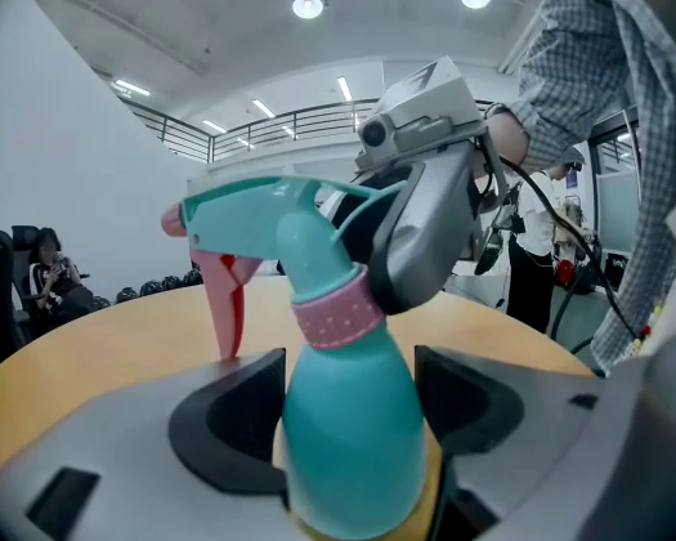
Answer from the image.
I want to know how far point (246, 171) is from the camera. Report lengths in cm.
About 363.5 centimetres.
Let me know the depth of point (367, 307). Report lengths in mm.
63 millimetres, roughly.
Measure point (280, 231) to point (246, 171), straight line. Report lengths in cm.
Approximately 455.0 centimetres.
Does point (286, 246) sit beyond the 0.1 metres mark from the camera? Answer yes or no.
No
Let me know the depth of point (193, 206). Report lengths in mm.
Depth: 88 millimetres.
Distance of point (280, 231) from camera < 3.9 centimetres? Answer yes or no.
No
